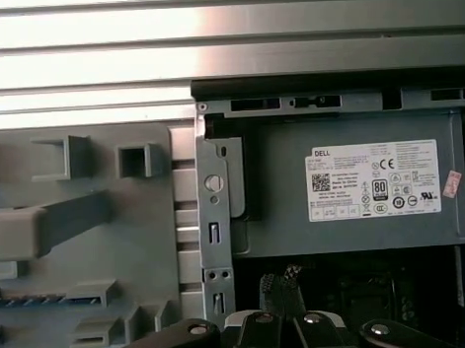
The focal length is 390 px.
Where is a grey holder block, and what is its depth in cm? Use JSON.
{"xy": [27, 233], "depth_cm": 23.2}
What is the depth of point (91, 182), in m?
0.372
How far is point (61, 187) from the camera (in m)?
0.370
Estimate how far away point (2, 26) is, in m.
0.382
